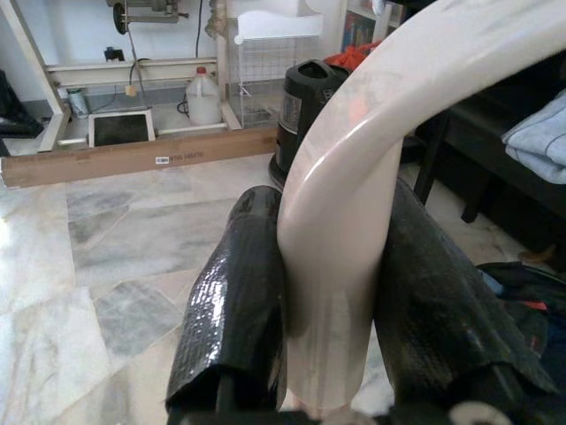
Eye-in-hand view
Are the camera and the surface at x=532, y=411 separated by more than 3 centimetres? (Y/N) Y
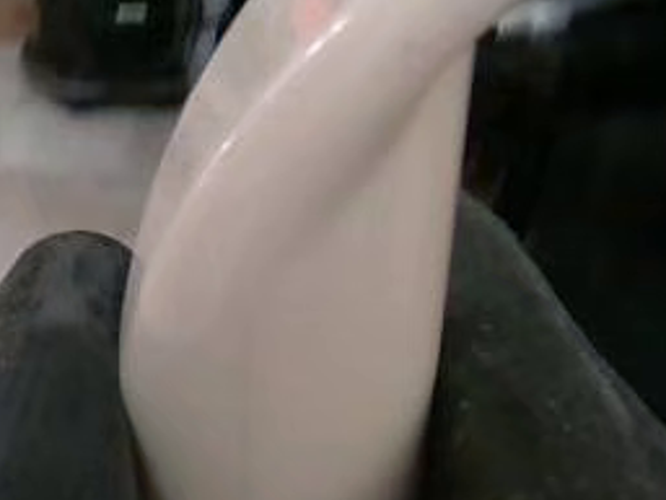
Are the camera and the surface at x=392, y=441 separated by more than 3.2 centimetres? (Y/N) Y
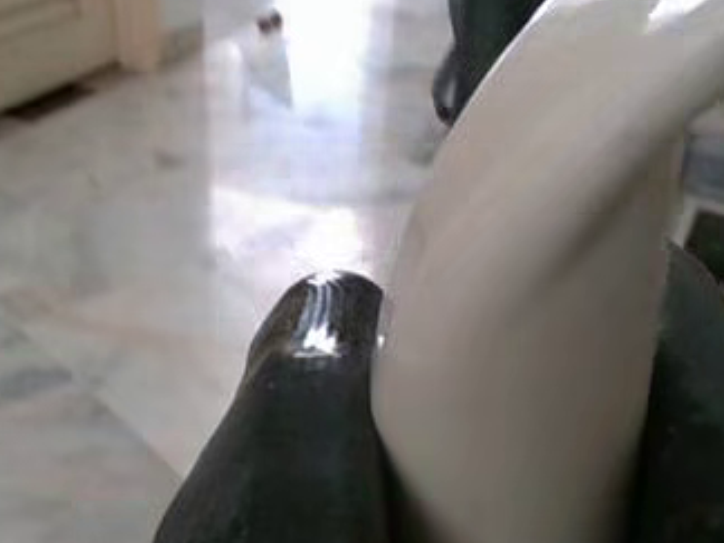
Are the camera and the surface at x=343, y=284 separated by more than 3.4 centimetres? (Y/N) Y
